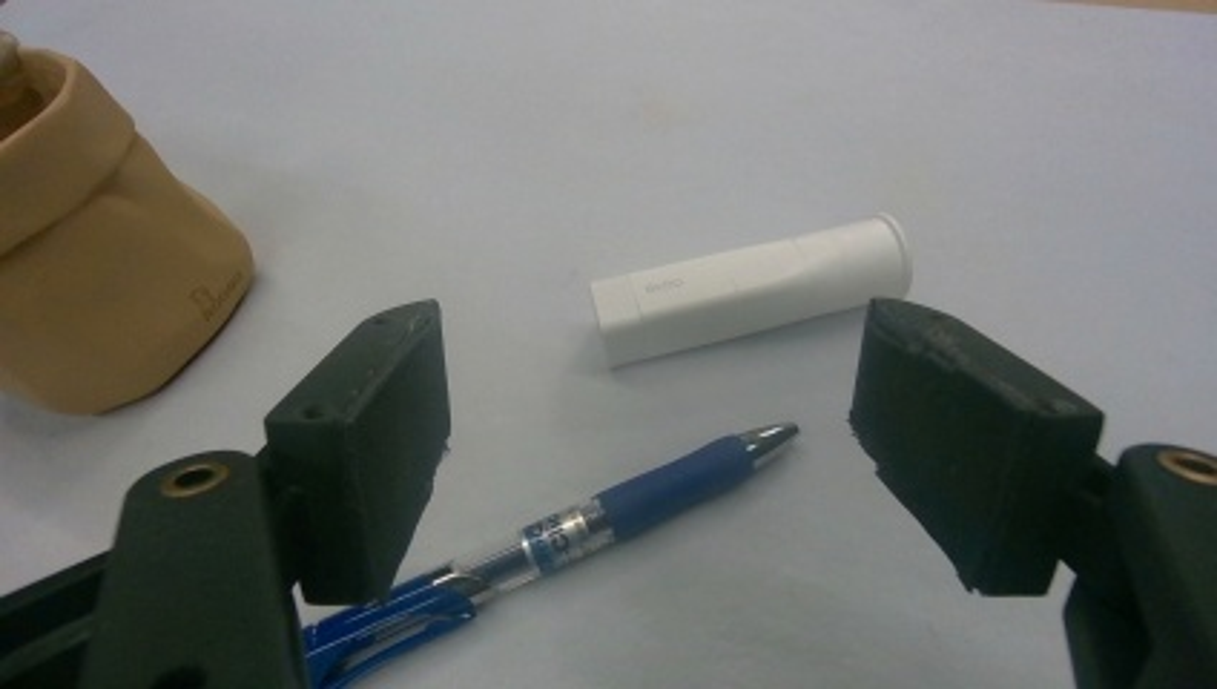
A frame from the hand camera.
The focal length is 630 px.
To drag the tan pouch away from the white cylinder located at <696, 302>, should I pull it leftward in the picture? yes
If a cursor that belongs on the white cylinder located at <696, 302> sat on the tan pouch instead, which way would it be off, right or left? left
